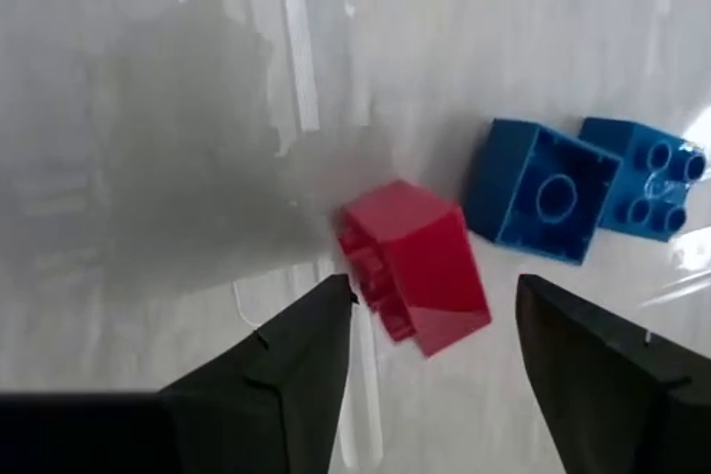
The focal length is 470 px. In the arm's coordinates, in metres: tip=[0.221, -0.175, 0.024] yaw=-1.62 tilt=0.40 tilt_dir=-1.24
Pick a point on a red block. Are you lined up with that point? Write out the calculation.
Red block: at (403, 237)
Going straight down, the gripper lands at: (426, 299)
Error right in the image ≈ -0.008 m
Error up in the image ≈ 0.017 m
Image right, in the arm's axes = (cos(yaw), sin(yaw)) = (cos(-1.62), sin(-1.62)) = (-0.049, -0.999)
Image up, in the arm's axes = (-sin(yaw), cos(yaw)) = (0.999, -0.049)
Move = error right · image right + error up · image up = -0.008 · (-0.049, -0.999) + 0.017 · (0.999, -0.049) = (0.017, 0.007) m
Goal = tip + move = (0.221, -0.175) + (0.017, 0.007) = (0.238, -0.168) m
Distance to move = √(0.017² + 0.007²) = 0.018 m
Lined up (within 0.02 m)? 0.018 < 0.02, so yes
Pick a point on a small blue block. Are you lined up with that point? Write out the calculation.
Small blue block: at (543, 176)
Going straight down, the gripper lands at: (426, 299)
Error right in the image ≈ 0.036 m
Error up in the image ≈ 0.028 m
Image right, in the arm's axes = (cos(yaw), sin(yaw)) = (cos(-1.62), sin(-1.62)) = (-0.049, -0.999)
Image up, in the arm's axes = (-sin(yaw), cos(yaw)) = (0.999, -0.049)
Move = error right · image right + error up · image up = 0.036 · (-0.049, -0.999) + 0.028 · (0.999, -0.049) = (0.026, -0.037) m
Goal = tip + move = (0.221, -0.175) + (0.026, -0.037) = (0.247, -0.212) m
Distance to move = √(0.026² + (-0.037)²) = 0.045 m
Lined up (within 0.02 m)? 0.045 ≥ 0.02, so no
